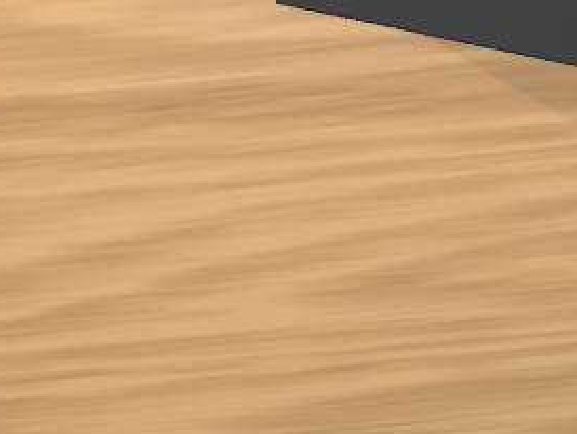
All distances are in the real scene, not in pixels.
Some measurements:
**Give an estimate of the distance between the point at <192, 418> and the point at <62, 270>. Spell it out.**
Seven centimetres.

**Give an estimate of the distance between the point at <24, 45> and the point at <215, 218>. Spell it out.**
Eight centimetres.

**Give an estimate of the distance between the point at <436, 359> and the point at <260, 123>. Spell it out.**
Eleven centimetres.

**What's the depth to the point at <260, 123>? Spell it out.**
Twenty-seven centimetres.

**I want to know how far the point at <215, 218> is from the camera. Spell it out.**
Twenty-nine centimetres.

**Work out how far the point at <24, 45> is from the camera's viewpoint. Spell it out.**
Twenty-six centimetres.

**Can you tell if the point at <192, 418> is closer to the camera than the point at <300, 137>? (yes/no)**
No.

